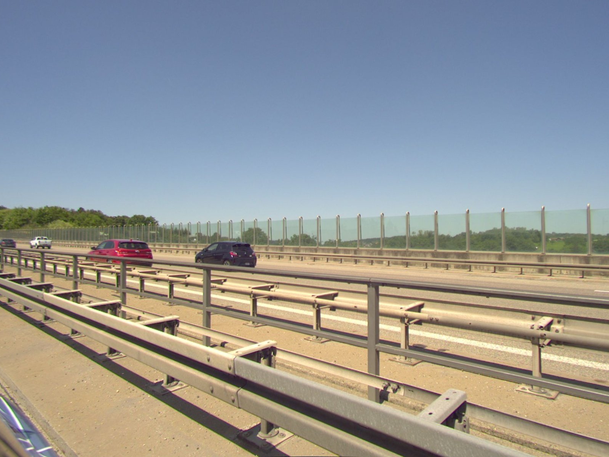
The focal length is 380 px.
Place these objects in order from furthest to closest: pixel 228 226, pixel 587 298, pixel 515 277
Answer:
pixel 228 226 → pixel 515 277 → pixel 587 298

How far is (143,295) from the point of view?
9.37 metres

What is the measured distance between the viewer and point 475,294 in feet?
37.7

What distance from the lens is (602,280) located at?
17191mm

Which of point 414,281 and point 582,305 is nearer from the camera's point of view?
point 582,305

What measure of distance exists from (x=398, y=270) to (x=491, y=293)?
11.6 metres

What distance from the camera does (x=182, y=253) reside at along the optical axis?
15.5 m

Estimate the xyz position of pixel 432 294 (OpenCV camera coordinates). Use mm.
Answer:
(4009, 1988, 11747)

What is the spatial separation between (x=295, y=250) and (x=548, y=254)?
18536 millimetres

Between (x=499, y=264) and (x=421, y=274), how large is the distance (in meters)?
4.10

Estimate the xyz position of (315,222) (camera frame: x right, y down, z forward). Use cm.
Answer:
(92, -49, 3082)

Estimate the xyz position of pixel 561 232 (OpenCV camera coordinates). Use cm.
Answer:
(1335, 18, 1936)

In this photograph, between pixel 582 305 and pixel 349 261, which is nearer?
pixel 582 305

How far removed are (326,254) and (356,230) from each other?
3210mm

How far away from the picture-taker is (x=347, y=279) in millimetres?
16752

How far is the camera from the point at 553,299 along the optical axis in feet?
34.5

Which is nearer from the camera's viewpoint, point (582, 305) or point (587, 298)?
point (582, 305)

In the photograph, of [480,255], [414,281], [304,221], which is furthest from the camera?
[304,221]

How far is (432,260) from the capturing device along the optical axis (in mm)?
22736

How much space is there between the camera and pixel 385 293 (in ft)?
37.3

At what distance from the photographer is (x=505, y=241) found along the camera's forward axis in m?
21.1

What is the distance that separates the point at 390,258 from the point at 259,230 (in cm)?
1491

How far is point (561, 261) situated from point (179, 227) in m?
38.6
